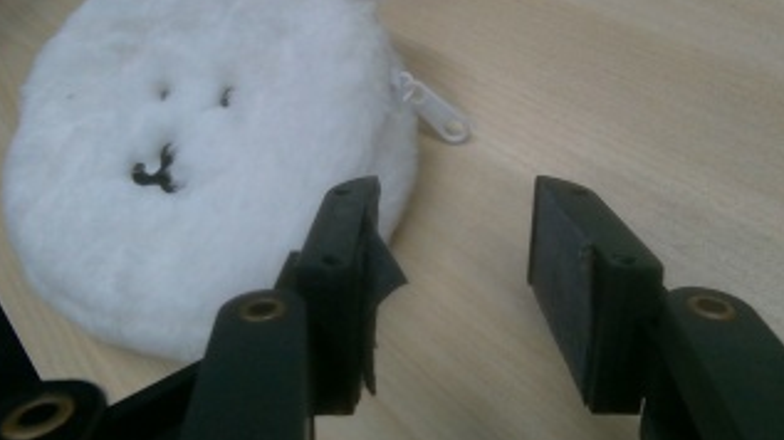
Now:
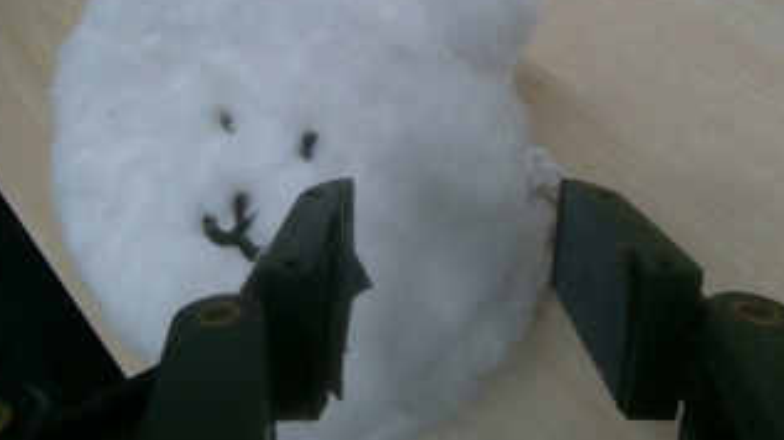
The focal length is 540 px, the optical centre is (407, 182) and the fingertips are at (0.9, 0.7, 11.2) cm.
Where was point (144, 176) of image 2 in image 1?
[88, 141]
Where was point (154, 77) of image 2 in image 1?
[111, 66]
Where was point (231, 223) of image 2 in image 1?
[156, 167]
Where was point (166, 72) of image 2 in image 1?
[122, 61]
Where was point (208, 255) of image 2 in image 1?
[131, 192]
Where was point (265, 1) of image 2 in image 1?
out of view
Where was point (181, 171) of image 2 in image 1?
[119, 127]
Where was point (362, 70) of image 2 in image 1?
[268, 18]
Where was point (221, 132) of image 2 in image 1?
[158, 100]
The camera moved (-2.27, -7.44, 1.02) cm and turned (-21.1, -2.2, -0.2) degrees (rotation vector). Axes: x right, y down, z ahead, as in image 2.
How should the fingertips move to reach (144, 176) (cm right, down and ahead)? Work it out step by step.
Match in image 1: (88, 141)
Lens distortion: small
With the camera's turn undone = (88, 141) rotated by (21.1, 2.2, 0.2) degrees = (85, -73)
Shift in y = -73 − 176 = -249 px
Pixels from centre = -73 − 182 = -255 px
Depth = (focal length × move down − pixels from centre × move ahead) / shift = (540 × (-7.44) − (-255) × 1.02) / (-249) = (-4017.6 − (-260.1)) / (-249) = -3757.5 / (-249) = 15.1 cm
Right of the camera = (x − centre x) × depth / focal length = (144 − 407) × 15.1 / 540 = -7.4 cm
Down from the camera = (y − centre y) × depth / focal length = (176 − 182) × 15.1 / 540 = -0.2 cm
From the fingertips = (right, down, depth) − fingertips = (-7.4, -0.2, 15.1) − (0.9, 0.7, 11.2) = (-8.3, -0.9, 3.9) cm
Between the fingers? no
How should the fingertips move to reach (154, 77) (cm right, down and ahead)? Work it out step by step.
Match in image 1: (111, 66)
Lens distortion: small
With the camera's turn undone = (111, 66) rotated by (21.1, 2.2, 0.2) degrees = (92, -167)
Shift in y = -167 − 77 = -244 px
Pixels from centre = -167 − 182 = -349 px
Depth = (focal length × move down − pixels from centre × move ahead) / shift = (540 × (-7.44) − (-349) × 1.02) / (-244) = (-4017.6 − (-355.98)) / (-244) = -3661.62 / (-244) = 15.0 cm
Right of the camera = (x − centre x) × depth / focal length = (154 − 407) × 15.0 / 540 = -7.0 cm
Down from the camera = (y − centre y) × depth / focal length = (77 − 182) × 15.0 / 540 = -2.9 cm
From the fingertips = (right, down, depth) − fingertips = (-7.0, -2.9, 15.0) − (0.9, 0.7, 11.2) = (-7.9, -3.6, 3.8) cm
Between the fingers? no
